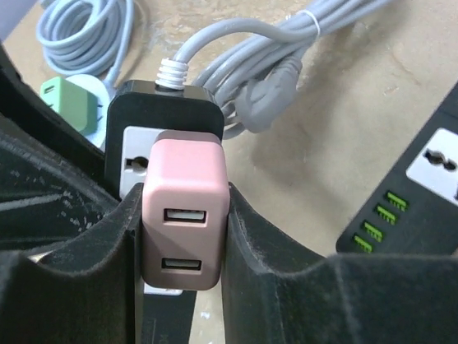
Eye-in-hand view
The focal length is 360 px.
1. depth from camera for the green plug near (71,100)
30.8 centimetres.
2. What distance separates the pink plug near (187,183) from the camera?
10.7 centimetres.
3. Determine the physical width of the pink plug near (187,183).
2.6 centimetres.
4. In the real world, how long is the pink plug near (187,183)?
5.7 centimetres.
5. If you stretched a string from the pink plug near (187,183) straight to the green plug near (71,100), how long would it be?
23.1 centimetres.
